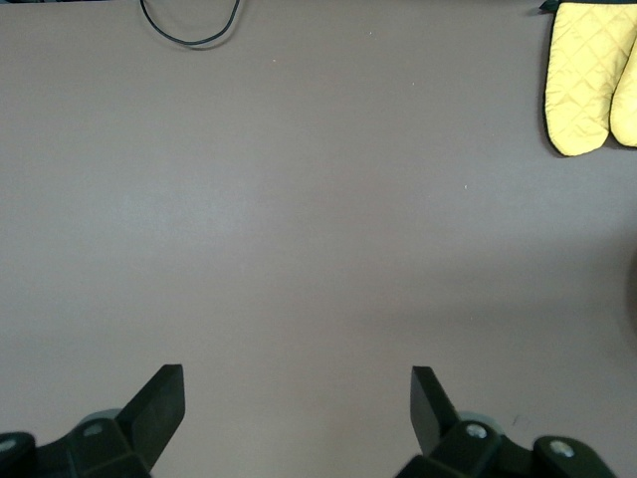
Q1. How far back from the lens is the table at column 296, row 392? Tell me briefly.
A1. Looking through the camera, the table at column 296, row 392 is about 60.3 centimeters away.

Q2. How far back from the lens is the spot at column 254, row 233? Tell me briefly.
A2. Looking through the camera, the spot at column 254, row 233 is about 60.1 centimeters away.

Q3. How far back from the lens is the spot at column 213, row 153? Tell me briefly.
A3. Looking through the camera, the spot at column 213, row 153 is about 60.1 centimeters away.

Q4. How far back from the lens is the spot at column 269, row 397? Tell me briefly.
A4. Looking through the camera, the spot at column 269, row 397 is about 60.4 centimeters away.

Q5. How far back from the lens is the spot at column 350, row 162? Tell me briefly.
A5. Looking through the camera, the spot at column 350, row 162 is about 60.1 centimeters away.

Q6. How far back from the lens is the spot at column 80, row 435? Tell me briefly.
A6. Looking through the camera, the spot at column 80, row 435 is about 10.2 centimeters away.

